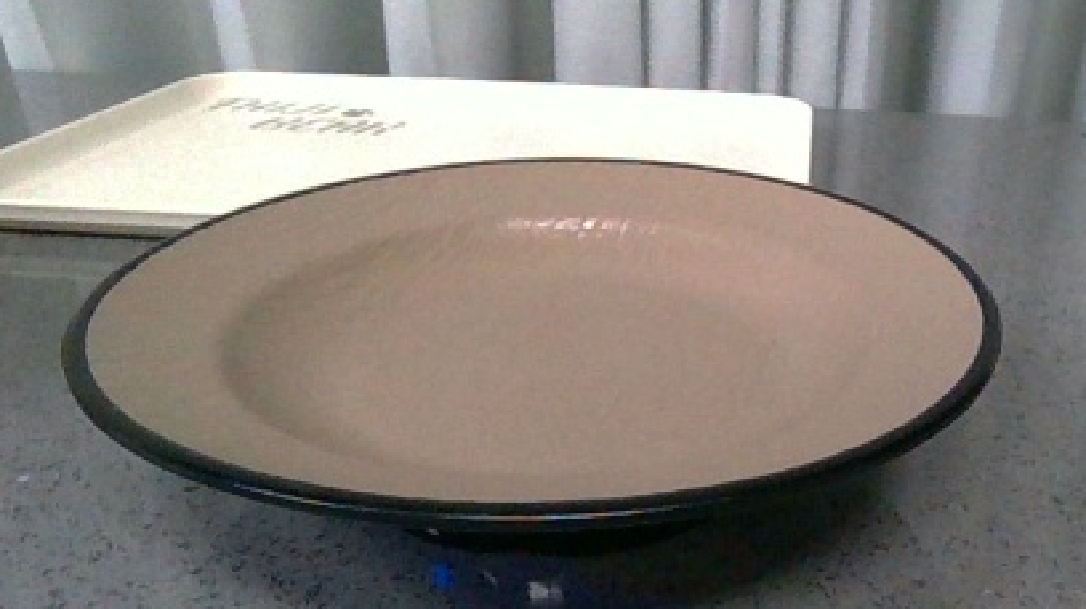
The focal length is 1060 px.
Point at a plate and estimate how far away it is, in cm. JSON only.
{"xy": [488, 344], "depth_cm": 31.0}
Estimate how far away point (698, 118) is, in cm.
62.6
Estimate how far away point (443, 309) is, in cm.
31.9
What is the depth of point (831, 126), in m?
0.635
